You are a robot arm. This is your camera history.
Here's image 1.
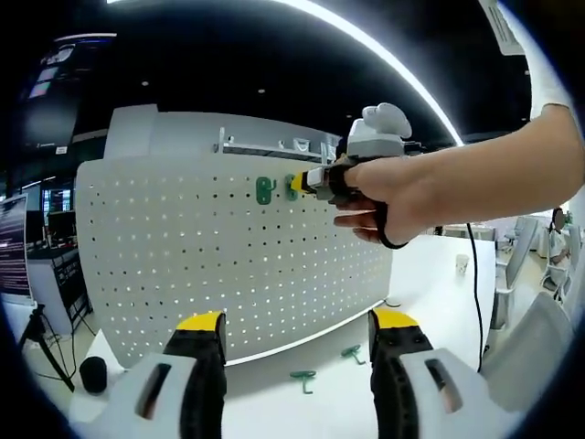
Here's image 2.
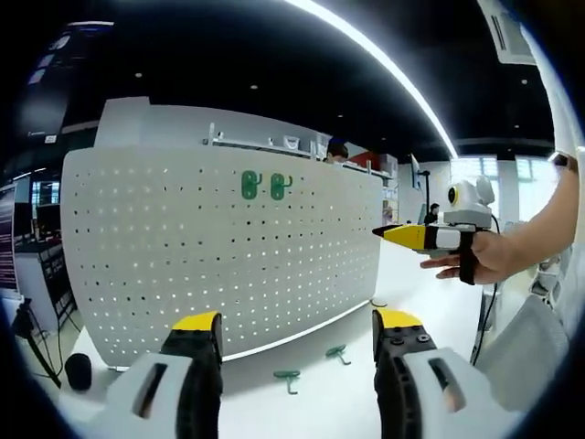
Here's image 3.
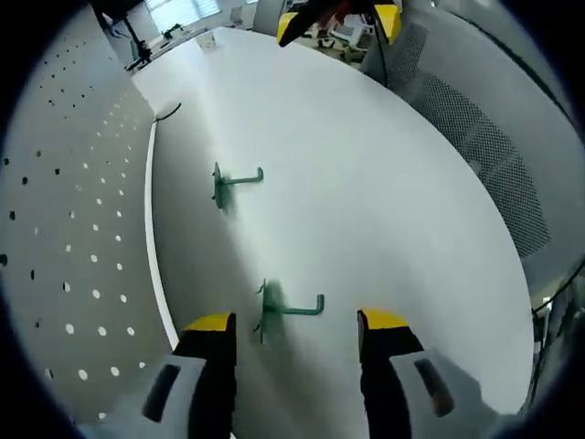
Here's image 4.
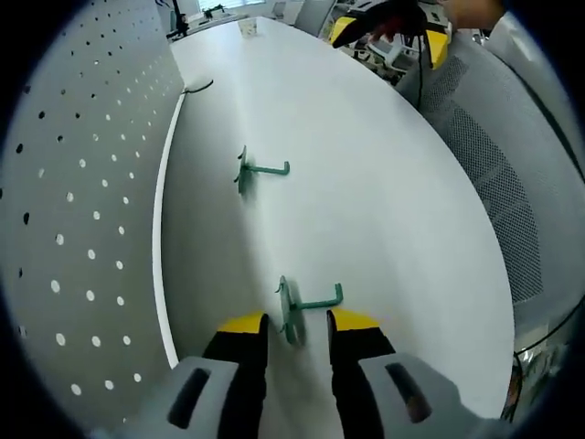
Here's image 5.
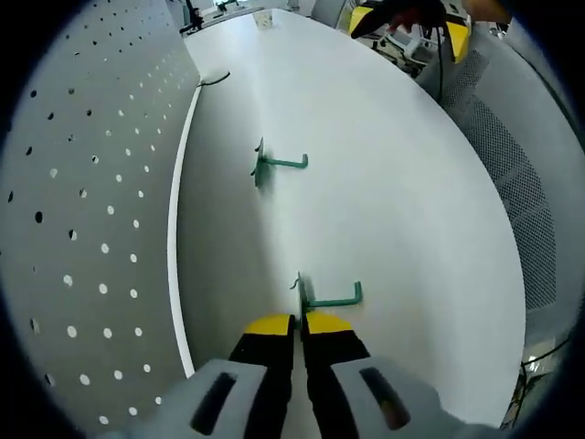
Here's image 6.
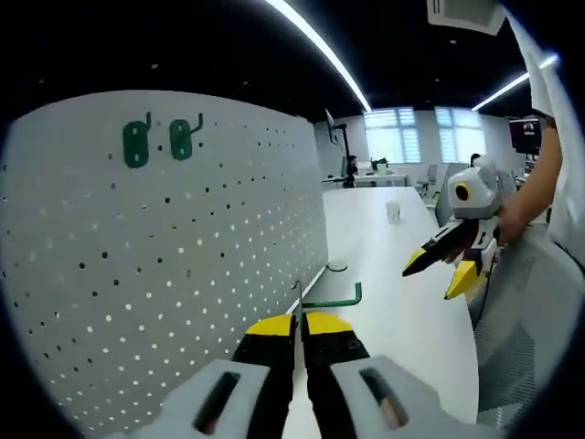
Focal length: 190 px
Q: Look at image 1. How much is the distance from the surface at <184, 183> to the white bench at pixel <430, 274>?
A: distance from the surface at <184, 183> to the white bench at pixel <430, 274> is roughly 902mm
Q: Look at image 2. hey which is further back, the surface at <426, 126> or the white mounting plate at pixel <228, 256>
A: Measured from the camera, the farther of the surface at <426, 126> and the white mounting plate at pixel <228, 256> is the surface at <426, 126>.
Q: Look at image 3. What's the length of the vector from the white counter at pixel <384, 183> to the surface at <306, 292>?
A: A straight line from the white counter at pixel <384, 183> to the surface at <306, 292> would be 112mm long.
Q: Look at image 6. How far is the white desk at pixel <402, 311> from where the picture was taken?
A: The scene depth at the white desk at pixel <402, 311> is 292mm.
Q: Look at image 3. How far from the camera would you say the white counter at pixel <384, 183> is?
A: The white counter at pixel <384, 183> is at a depth of 155mm.
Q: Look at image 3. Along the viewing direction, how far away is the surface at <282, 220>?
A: Measured from the camera, the surface at <282, 220> is 152mm away.
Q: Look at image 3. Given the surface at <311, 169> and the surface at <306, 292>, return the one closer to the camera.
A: Looking at the surface at <311, 169> and the surface at <306, 292>, what sits nearer the lens is the surface at <306, 292>.
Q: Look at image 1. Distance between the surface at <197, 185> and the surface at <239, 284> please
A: distance from the surface at <197, 185> to the surface at <239, 284> is roughly 166mm
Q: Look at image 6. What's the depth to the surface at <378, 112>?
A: The distance between the lens and the surface at <378, 112> is 4715mm.
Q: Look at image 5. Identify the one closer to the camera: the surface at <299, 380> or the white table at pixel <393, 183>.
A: When the surface at <299, 380> and the white table at pixel <393, 183> are compared by distance to the camera, the closer is the surface at <299, 380>.
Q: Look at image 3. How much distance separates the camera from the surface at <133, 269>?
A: The image puts the surface at <133, 269> at a depth of 116mm.
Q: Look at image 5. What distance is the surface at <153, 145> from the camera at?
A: Judging by eye, the surface at <153, 145> is 134mm from the camera.
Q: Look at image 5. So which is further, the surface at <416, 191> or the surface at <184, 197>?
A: Between the surface at <416, 191> and the surface at <184, 197>, the object deeper in the scene is the surface at <184, 197>.
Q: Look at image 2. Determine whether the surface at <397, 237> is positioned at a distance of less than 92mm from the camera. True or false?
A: False
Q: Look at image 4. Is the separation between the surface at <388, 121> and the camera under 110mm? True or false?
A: False
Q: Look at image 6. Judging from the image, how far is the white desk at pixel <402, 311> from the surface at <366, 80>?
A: The actual distance between the white desk at pixel <402, 311> and the surface at <366, 80> is close to 4399mm.
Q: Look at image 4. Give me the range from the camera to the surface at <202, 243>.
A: From the lens, the surface at <202, 243> is about 144mm away.
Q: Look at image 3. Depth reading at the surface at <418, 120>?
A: In camera coordinates, the surface at <418, 120> has a depth of 182mm.
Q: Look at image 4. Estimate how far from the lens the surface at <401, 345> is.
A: In camera coordinates, the surface at <401, 345> has a depth of 109mm.
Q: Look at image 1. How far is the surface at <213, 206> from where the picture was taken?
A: Relative to the camera, the surface at <213, 206> sits at a depth of 264mm.
